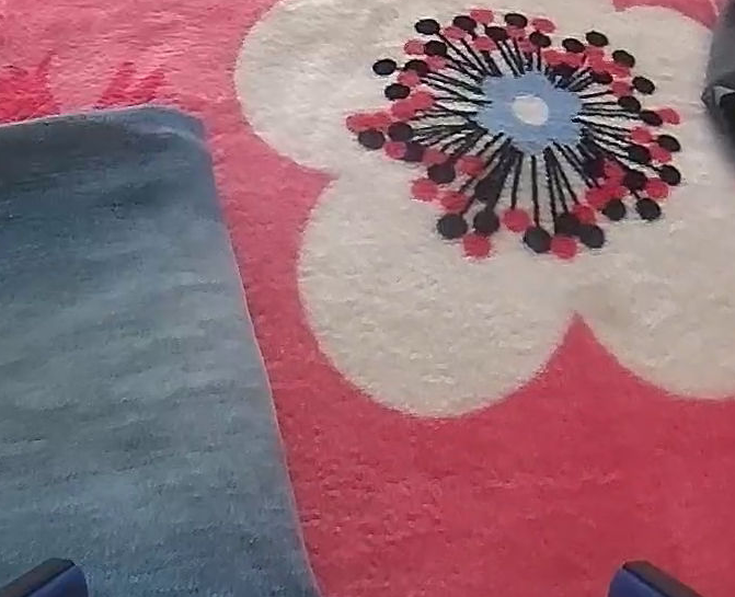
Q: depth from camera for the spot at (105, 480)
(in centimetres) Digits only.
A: 20.4
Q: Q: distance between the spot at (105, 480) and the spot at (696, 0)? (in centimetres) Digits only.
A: 33.5
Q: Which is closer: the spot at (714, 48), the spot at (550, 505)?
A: spot at (550, 505)
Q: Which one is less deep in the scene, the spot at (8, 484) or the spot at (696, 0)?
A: spot at (8, 484)
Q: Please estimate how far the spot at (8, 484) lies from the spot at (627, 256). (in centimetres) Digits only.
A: 21.2
